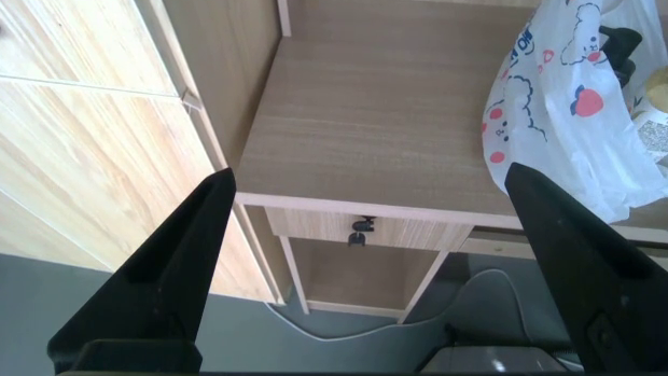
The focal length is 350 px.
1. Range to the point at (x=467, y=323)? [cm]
104.7 cm
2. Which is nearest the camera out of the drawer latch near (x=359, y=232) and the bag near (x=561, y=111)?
the bag
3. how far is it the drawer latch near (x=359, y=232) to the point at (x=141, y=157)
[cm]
31.3 cm
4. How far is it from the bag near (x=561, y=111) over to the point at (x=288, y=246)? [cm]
46.2 cm
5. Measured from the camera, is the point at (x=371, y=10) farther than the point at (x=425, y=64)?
yep
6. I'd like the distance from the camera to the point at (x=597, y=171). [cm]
34.7 cm
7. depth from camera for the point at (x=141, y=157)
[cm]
49.1 cm
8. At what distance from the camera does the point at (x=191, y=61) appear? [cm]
37.7 cm
